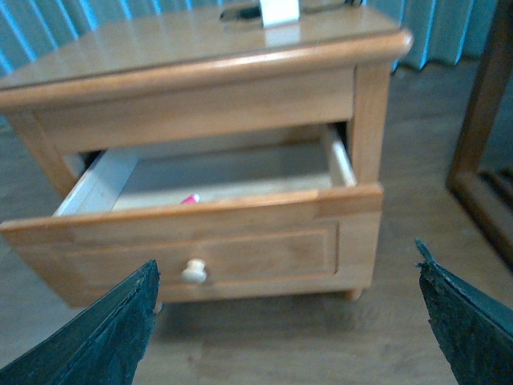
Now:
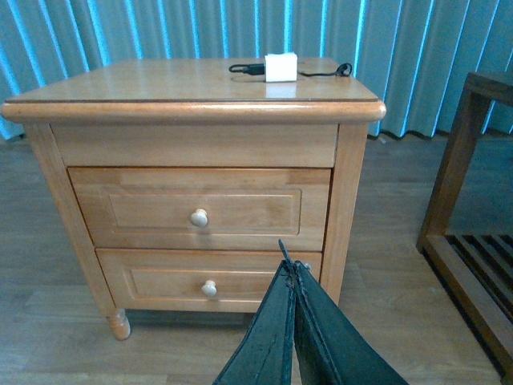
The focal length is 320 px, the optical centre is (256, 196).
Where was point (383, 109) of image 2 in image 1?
[408, 42]
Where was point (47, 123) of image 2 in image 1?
[29, 111]
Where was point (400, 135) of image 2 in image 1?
[420, 65]
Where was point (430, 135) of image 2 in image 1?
[455, 62]
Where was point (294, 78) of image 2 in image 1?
[296, 16]
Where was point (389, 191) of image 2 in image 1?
[412, 130]
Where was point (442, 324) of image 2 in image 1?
[479, 267]
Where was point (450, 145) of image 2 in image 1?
[483, 71]
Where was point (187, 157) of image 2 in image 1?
[186, 128]
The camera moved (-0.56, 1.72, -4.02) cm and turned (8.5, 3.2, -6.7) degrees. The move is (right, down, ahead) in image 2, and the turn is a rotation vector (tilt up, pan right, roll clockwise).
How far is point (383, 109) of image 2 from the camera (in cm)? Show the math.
In image 1: (408, 42)
Lens distortion: small
Corrected for the turn = (408, 42) rotated by (-8.5, -3.2, 6.7) degrees = (392, 116)
Shift in x = 392 − 383 = 9 px, too small to triangulate
Depth ≈ 37.4 cm
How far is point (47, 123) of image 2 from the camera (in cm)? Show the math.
In image 1: (29, 111)
Lens distortion: small
Corrected for the turn = (29, 111) rotated by (-8.5, -3.2, 6.7) degrees = (19, 131)
Shift in x = 19 − 47 = -28 px
Pixels from centre = 19 − 256 = -237 px
Depth = (focal length × move right − pixels from centre × move ahead) ÷ shift = (320 × (-0.56) − (-237) × (-4.02)) ÷ (-28) = (-179.2 − 952.74) ÷ (-28) = -1131.94 ÷ (-28) = 40.4 cm
